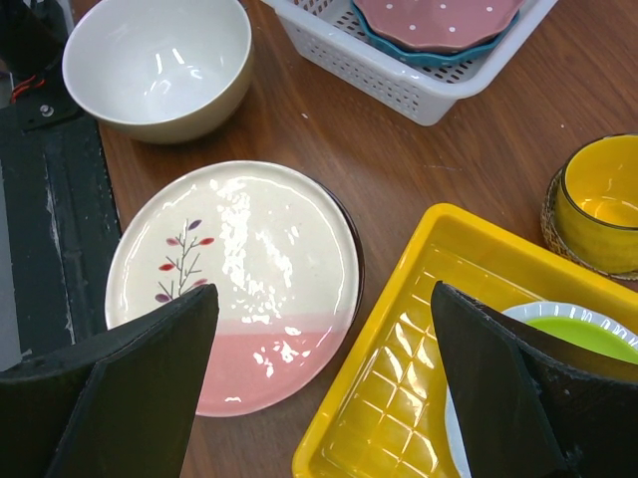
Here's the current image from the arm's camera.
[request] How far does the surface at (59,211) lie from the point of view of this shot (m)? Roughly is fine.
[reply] 0.41
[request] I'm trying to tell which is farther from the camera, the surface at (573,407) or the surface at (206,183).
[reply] surface at (206,183)
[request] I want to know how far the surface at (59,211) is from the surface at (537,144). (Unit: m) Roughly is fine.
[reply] 0.52
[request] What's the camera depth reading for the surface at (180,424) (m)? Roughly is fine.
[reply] 0.11
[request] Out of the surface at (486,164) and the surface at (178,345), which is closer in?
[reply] surface at (178,345)
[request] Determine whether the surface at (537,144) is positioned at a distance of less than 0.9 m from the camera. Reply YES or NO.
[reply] YES
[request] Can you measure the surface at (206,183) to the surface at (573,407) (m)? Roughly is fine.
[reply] 0.33
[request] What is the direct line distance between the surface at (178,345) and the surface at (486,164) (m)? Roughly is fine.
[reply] 0.38
